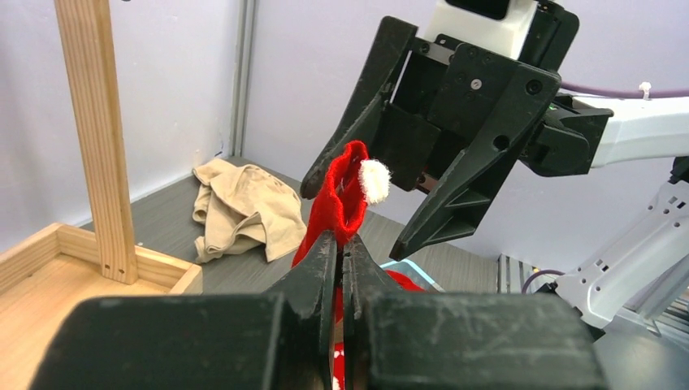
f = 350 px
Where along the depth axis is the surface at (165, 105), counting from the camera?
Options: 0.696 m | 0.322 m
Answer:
0.696 m
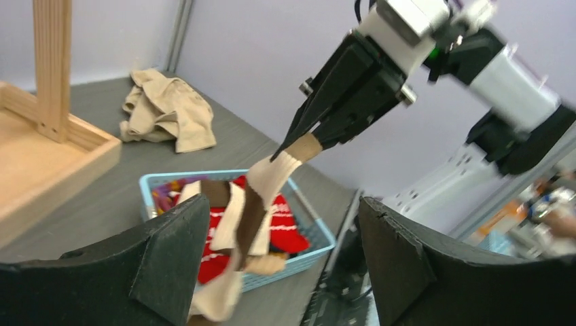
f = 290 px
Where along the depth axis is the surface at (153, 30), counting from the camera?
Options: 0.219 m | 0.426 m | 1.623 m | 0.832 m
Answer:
0.832 m
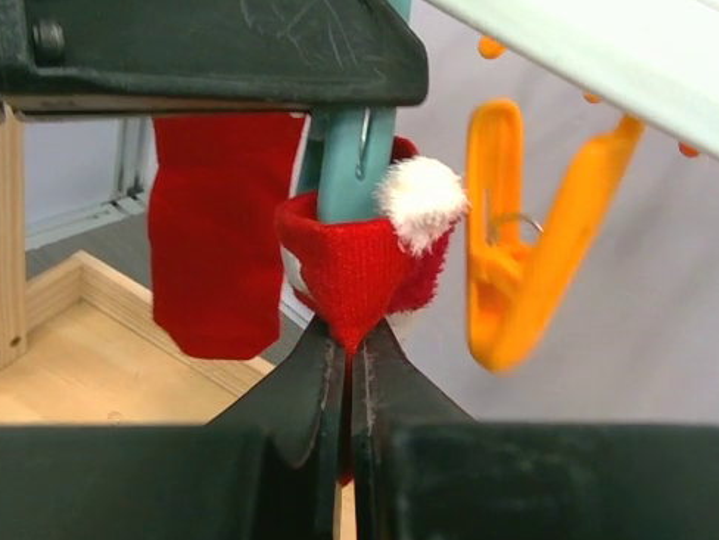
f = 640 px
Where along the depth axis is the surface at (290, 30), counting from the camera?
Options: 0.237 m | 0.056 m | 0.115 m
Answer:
0.115 m
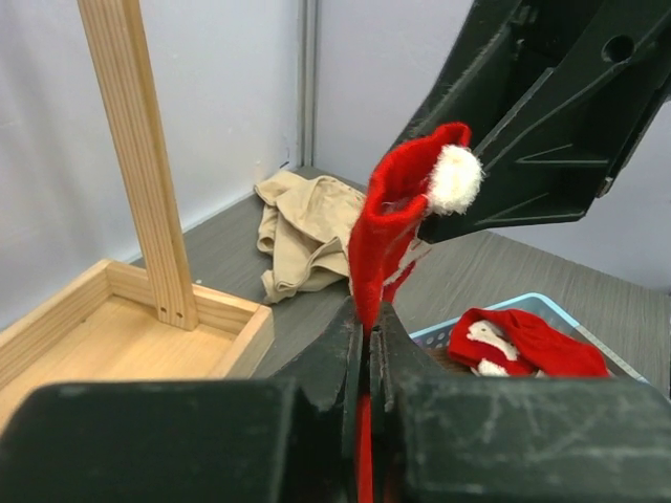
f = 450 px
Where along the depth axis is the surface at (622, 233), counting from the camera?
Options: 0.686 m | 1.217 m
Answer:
0.686 m
